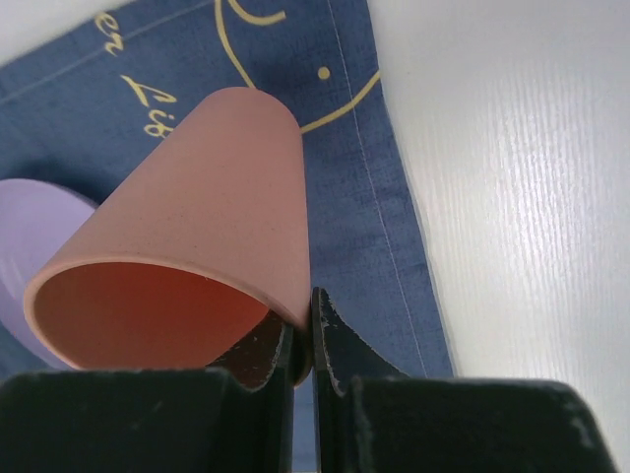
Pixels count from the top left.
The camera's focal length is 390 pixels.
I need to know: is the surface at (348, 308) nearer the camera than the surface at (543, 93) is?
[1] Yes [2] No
[2] No
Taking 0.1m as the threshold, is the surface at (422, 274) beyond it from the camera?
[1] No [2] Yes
[2] Yes
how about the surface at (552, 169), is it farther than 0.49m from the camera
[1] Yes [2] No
[2] No
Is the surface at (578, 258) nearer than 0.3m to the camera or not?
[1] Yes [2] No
[1] Yes
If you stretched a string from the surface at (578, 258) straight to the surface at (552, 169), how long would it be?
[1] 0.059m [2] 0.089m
[1] 0.059m
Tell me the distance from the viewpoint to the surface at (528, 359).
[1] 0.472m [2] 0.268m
[2] 0.268m
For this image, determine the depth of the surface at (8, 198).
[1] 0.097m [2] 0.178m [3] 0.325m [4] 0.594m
[3] 0.325m
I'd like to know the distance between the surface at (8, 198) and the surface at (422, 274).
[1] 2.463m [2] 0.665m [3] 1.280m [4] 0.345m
[4] 0.345m
